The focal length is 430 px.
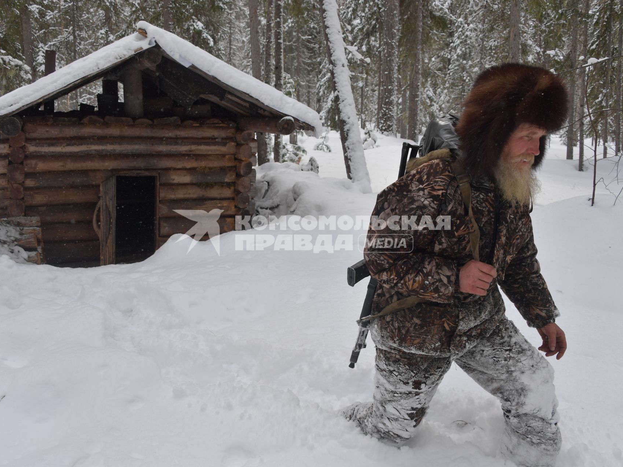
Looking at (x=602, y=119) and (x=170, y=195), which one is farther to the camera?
(x=602, y=119)

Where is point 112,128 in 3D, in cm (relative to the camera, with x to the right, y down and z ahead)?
(-321, -169, 692)

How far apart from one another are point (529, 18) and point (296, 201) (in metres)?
21.9

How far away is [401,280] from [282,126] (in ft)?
17.4

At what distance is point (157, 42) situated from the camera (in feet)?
19.5

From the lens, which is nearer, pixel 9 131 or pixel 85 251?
pixel 9 131

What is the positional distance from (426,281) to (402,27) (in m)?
17.6

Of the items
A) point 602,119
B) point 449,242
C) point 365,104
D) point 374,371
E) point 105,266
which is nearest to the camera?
point 449,242

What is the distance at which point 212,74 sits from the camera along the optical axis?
20.1ft

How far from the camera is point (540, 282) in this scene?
2.40 metres

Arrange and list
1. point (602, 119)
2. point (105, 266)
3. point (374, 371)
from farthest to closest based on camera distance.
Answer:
1. point (602, 119)
2. point (105, 266)
3. point (374, 371)

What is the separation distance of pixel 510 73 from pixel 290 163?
10.6 metres

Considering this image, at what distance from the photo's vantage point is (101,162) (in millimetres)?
7036

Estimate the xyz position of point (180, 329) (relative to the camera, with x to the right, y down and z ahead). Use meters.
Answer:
(-1.19, 0.88, 3.92)

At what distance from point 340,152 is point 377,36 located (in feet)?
19.5

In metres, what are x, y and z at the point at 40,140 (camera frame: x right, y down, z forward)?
(-4.23, -1.45, 6.69)

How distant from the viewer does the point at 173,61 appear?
21.4 ft

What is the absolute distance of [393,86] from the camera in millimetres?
16756

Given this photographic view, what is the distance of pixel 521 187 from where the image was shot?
2043mm

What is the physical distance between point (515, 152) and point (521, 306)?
96 centimetres

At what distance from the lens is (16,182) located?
661cm

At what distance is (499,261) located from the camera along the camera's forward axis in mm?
2154

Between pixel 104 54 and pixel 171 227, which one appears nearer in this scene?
pixel 104 54
